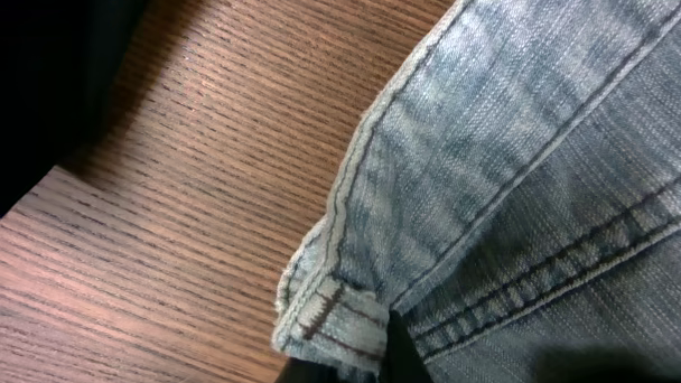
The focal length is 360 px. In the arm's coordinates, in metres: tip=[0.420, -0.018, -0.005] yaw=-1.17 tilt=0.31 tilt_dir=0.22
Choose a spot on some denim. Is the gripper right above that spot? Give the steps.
Denim: at (516, 227)
Going straight down, the gripper lands at: (355, 330)
Gap right in the picture ≈ 0.044 m
Gap up in the picture ≈ 0.026 m
Picture right, in the arm's axes = (cos(yaw), sin(yaw)) = (cos(-1.17), sin(-1.17)) = (0.390, -0.921)
Picture up, in the arm's axes = (-sin(yaw), cos(yaw)) = (0.921, 0.390)
Move = gap right × picture right + gap up × picture up = 0.044 × (0.390, -0.921) + 0.026 × (0.921, 0.390) = (0.041, -0.030) m
Target = tip + move = (0.420, -0.018) + (0.041, -0.030) = (0.461, -0.048) m
Distance to move = √(0.041² + (-0.030)²) = 0.051 m
Lined up (within 0.02 m)? 0.051 ≥ 0.02, so no
